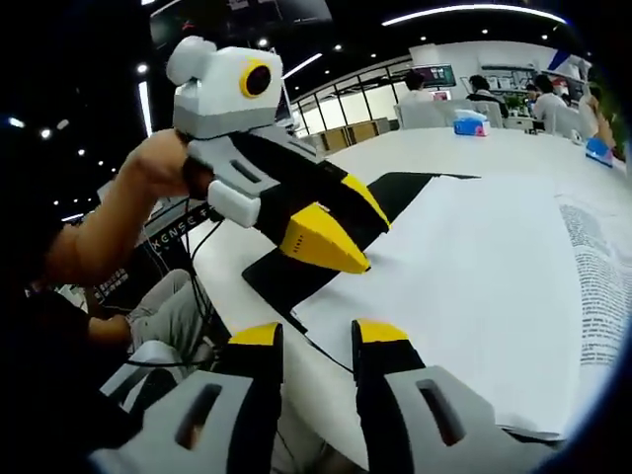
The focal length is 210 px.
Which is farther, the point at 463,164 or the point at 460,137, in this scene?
the point at 460,137

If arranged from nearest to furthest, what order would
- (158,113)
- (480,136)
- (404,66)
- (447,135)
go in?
(480,136) < (447,135) < (158,113) < (404,66)

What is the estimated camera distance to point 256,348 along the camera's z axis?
80 millimetres

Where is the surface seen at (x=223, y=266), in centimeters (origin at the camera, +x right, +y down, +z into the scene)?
(-12.5, 4.3, 25.5)

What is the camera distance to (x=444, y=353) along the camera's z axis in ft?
0.259

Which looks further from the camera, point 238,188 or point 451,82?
point 451,82

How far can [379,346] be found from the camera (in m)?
0.071

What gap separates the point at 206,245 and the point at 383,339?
359 millimetres

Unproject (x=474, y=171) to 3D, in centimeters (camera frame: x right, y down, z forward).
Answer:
(26.7, -10.6, 26.7)

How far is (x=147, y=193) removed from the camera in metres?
0.136

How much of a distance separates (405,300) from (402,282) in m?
0.017

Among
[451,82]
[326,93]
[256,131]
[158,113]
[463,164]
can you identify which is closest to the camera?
[256,131]

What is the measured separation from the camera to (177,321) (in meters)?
0.508

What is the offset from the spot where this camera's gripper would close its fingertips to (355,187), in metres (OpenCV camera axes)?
(0.015, -0.088, 0.012)

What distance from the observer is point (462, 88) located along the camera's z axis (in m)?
2.727

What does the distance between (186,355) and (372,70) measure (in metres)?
6.351

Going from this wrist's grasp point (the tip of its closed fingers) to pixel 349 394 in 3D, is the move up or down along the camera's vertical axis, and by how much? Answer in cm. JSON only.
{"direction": "down", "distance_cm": 2.9}

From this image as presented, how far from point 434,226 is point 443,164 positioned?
244mm

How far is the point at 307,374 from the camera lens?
4.02 inches

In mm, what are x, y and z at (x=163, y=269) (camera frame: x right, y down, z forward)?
(-1275, 292, 1361)

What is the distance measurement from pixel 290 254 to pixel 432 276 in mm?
99

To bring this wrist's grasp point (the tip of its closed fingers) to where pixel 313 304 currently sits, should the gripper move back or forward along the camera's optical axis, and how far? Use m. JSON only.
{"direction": "forward", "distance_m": 0.021}

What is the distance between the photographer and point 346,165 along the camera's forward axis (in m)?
0.543

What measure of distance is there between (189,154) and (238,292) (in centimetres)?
14.1

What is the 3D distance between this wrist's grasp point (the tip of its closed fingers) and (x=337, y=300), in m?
0.018

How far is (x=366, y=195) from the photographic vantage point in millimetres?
141

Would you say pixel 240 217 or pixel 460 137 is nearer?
pixel 240 217
